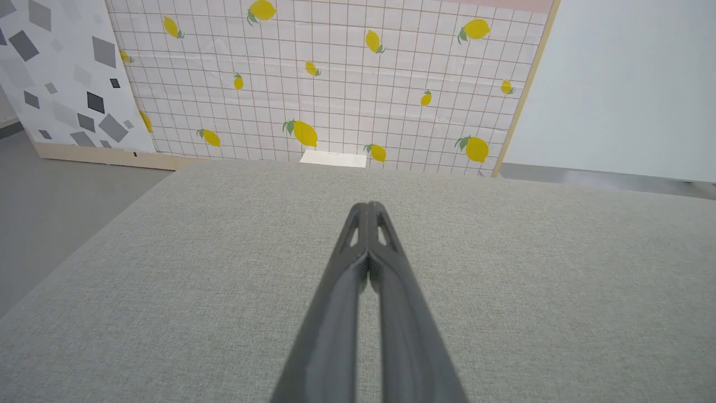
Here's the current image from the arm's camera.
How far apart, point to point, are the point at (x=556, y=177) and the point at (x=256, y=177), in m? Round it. 1.27 m
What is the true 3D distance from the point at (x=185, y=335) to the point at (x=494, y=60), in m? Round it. 0.93 m
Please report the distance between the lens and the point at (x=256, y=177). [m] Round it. 0.41 m
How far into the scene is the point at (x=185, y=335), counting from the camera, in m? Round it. 0.21 m
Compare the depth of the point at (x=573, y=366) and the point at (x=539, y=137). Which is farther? The point at (x=539, y=137)
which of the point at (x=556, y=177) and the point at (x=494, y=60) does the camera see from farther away The point at (x=556, y=177)
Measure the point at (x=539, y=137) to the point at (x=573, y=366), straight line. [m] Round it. 1.12 m
